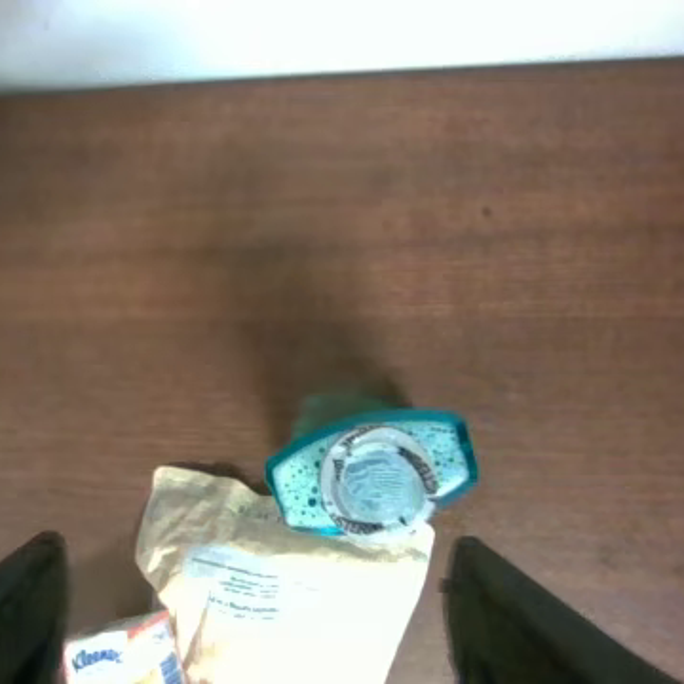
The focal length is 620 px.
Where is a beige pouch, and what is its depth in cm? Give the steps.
Pixel: (291, 601)
Edge pixels: (138, 563), (405, 628)
Apparent span = sqrt((405 - 138)**2 + (628 - 563)**2) = 275 px
Real span ~ 14.0 cm
Distance from the camera = focal length * real span / apparent span = 620 * 14.0 / 275 = 31.6 cm
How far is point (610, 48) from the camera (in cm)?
34.4
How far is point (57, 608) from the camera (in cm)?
9.2
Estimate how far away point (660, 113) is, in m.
0.342
